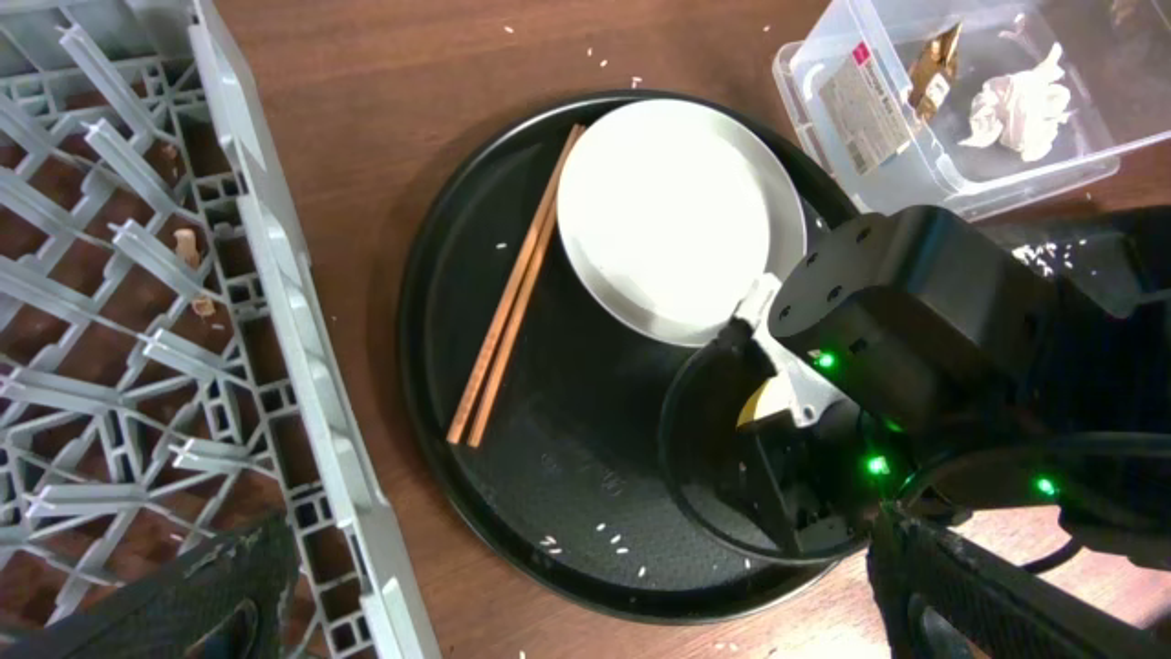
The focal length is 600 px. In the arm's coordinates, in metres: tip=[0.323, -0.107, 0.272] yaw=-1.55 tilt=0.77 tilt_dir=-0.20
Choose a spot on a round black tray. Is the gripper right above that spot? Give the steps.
Round black tray: at (558, 476)
Spot straight below the gripper: (486, 515)
Error right in the image: about 0.045 m
Error up in the image: about 0.024 m
Image right, in the arm's axes = (cos(yaw), sin(yaw)) = (cos(-1.55), sin(-1.55)) = (0.021, -1.000)
Image up, in the arm's axes = (-sin(yaw), cos(yaw)) = (1.000, 0.021)
Move = error right * image right + error up * image up = 0.045 * (0.021, -1.000) + 0.024 * (1.000, 0.021) = (0.025, -0.044) m
Target = tip + move = (0.323, -0.107) + (0.025, -0.044) = (0.348, -0.151) m
Length of the move = sqrt(0.025^2 + (-0.044)^2) = 0.051 m
Lined up (within 0.02 m)? 0.051 >= 0.02, so no
